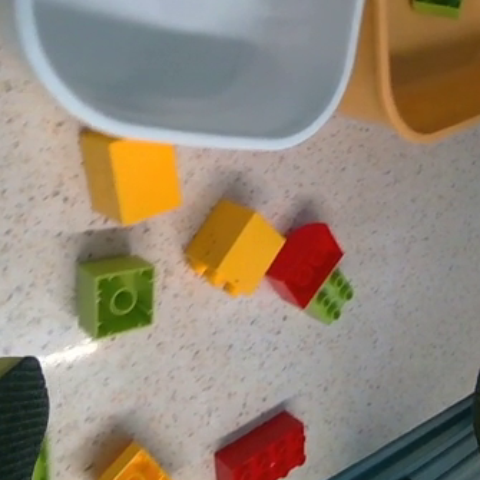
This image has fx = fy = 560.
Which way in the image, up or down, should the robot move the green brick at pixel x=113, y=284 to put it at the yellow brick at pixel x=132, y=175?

Up

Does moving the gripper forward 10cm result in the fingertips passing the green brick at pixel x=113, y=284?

No

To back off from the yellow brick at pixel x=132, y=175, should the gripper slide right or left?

Right

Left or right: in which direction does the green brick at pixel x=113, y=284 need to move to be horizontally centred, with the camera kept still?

Right

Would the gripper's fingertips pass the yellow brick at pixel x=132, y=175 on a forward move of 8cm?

No

